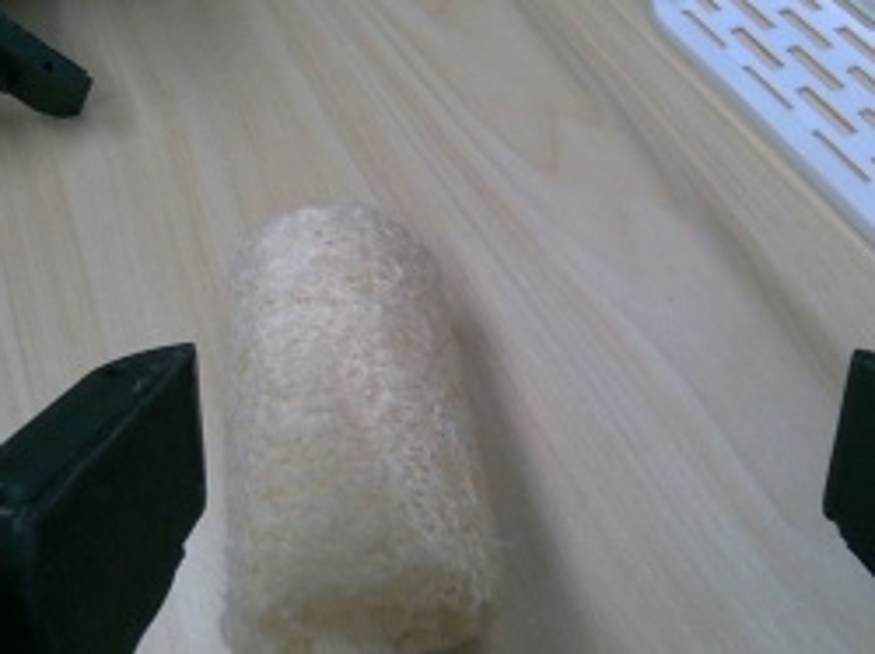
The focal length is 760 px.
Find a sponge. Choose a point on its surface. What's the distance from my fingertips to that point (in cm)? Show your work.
Where the fingertips would meet: at (500, 369), depth ≈ 11.2 cm
Sponge: at (362, 557), depth ≈ 11.5 cm
Forward = object depth − fingertip depth = 11.5 − 11.2 = 0.3 cm
Right of the fingertips ≈ -2.1 cm
Down from the fingertips ≈ 2.9 cm
Distance = √(forward² + right² + down²) = √(0.3² + (-2.1)² + 2.9²) = 3.6 cm
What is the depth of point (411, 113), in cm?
23.5
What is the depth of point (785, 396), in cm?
17.5
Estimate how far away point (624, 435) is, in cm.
17.3
